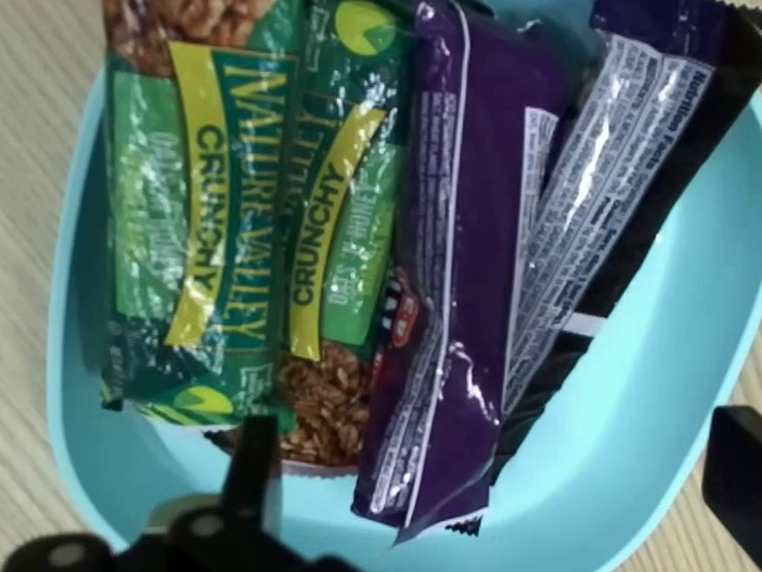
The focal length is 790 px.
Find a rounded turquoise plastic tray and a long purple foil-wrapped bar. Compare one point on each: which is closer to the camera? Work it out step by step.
Rounded turquoise plastic tray: pixel (601, 466), depth ≈ 26.7 cm
Long purple foil-wrapped bar: pixel (490, 83), depth ≈ 18.3 cm
Comparison: 18.3 < 26.7
Closer: long purple foil-wrapped bar
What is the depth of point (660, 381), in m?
0.255
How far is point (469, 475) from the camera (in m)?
0.213
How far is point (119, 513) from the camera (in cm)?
22.3
